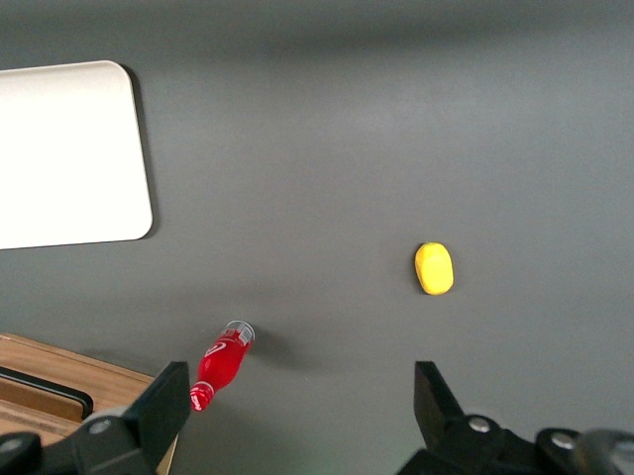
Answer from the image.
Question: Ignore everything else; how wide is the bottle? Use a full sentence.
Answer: The width of the bottle is 5.0 cm.

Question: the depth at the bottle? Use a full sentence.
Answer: From the look of it, the bottle is 51.5 cm from the camera.

